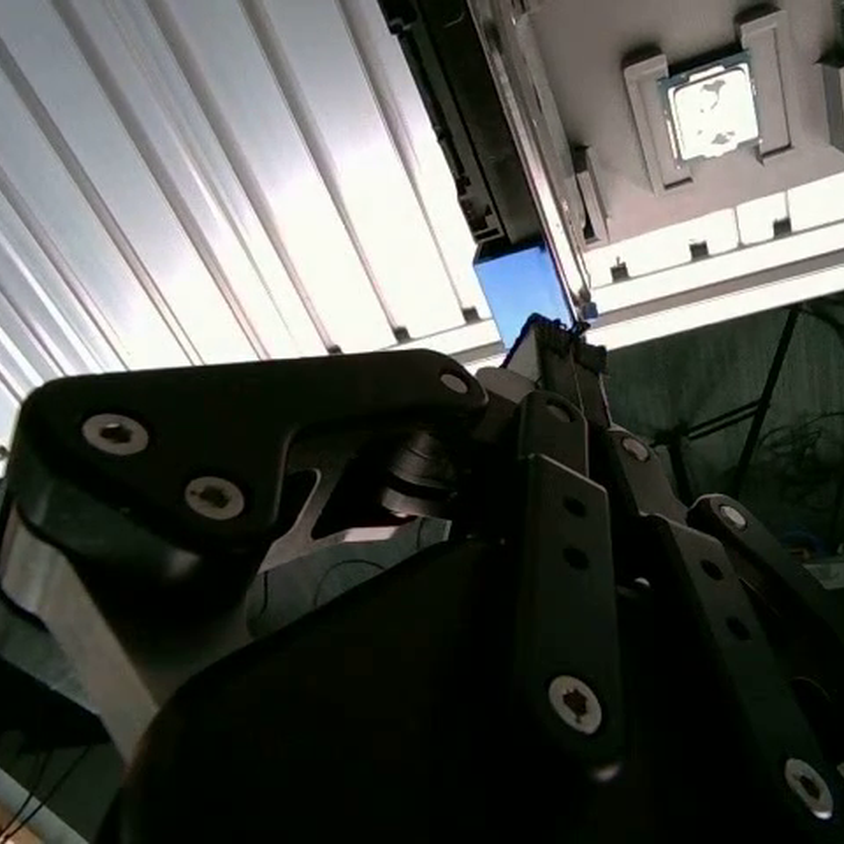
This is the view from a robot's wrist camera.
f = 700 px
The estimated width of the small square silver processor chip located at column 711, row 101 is 3 cm.
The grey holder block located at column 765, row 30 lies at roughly 27 cm from the camera.
